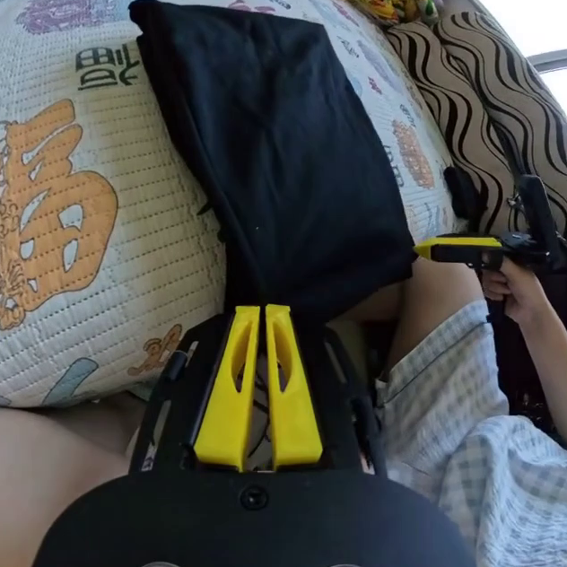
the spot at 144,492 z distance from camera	0.039 m
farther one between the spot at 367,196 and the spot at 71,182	The spot at 367,196
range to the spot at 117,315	0.163 m
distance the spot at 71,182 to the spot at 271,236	0.169 m
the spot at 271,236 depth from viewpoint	0.207 m
